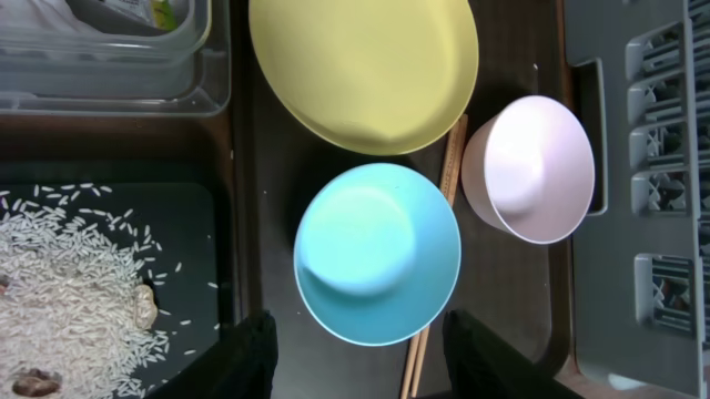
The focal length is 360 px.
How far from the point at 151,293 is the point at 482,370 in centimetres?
22.3

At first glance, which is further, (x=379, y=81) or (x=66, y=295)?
(x=379, y=81)

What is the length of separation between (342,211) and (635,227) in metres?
0.256

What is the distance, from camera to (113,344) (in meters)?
0.217

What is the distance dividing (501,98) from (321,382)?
290 mm

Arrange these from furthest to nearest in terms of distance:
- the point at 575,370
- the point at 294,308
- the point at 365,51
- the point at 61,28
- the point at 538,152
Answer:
the point at 575,370 > the point at 538,152 > the point at 365,51 > the point at 294,308 > the point at 61,28

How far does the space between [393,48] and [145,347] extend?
279 millimetres

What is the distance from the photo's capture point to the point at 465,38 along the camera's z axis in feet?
0.980

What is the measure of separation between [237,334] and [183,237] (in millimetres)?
182

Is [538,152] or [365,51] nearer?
[365,51]

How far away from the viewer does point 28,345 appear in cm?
20.2

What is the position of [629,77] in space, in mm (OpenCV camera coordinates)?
(239, -109, 313)

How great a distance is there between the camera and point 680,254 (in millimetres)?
282

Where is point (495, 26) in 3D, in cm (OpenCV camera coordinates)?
(12.8, -16.2, 33.3)

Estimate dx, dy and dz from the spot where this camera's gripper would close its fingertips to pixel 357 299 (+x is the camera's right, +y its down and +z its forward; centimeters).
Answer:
(0.1, 4.2, 18.0)

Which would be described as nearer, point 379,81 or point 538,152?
point 379,81

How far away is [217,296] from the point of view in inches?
9.56

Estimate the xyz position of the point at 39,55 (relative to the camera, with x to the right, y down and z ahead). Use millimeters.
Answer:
(-148, -67, 166)

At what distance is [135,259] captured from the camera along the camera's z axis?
0.225m

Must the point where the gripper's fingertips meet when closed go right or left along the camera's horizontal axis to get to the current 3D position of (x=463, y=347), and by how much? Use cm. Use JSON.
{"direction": "right", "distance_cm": 2.3}

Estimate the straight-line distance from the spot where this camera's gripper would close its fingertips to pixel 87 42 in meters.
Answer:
0.159

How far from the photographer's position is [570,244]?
36.0cm

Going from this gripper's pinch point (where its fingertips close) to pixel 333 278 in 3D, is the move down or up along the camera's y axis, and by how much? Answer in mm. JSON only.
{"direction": "down", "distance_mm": 25}

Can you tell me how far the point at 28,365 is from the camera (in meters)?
0.202

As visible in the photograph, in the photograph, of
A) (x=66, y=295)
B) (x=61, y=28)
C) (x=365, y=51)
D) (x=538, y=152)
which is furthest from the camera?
(x=538, y=152)

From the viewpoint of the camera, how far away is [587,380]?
0.363 meters

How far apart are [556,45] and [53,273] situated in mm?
451
